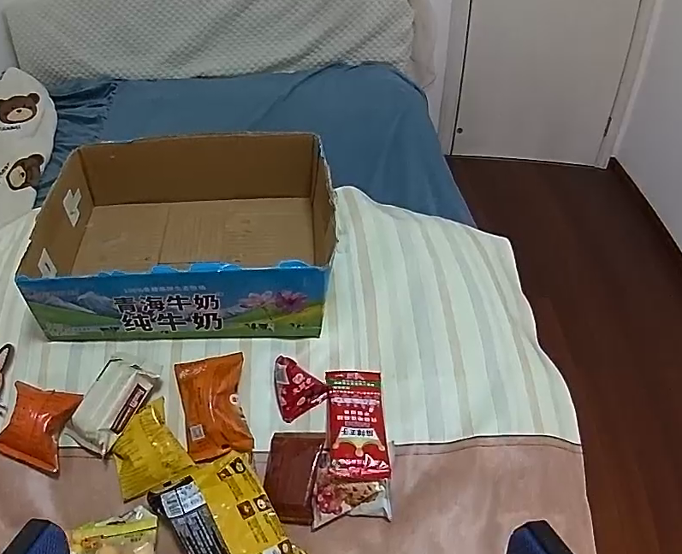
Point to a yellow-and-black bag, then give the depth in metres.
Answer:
(244, 533), 0.448 metres

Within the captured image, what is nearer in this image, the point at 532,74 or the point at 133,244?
the point at 133,244

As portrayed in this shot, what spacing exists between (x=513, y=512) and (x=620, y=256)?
1.66m

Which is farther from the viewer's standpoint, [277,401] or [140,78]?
[140,78]

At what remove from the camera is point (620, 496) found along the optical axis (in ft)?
3.84

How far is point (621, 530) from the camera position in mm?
1104

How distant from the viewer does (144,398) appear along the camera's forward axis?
52.6 centimetres

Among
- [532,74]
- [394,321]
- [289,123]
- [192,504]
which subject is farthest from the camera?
[532,74]

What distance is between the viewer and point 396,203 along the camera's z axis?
1.23 meters

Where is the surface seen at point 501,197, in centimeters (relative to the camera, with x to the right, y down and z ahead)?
(63.8, -33.2, 203.6)

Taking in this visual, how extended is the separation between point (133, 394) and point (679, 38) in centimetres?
216.7

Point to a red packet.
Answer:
(358, 427)

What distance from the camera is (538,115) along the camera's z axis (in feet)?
6.87

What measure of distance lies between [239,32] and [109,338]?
149.0cm

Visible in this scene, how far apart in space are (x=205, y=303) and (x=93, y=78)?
1631 mm

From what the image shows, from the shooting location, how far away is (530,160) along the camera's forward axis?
2.26 metres

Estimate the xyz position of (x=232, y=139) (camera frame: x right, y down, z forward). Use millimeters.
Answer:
(-137, -183, 669)

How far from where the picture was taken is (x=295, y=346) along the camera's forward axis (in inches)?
23.13

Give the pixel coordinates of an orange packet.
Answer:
(34, 427)

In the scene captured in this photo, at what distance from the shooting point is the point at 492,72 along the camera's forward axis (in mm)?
1953
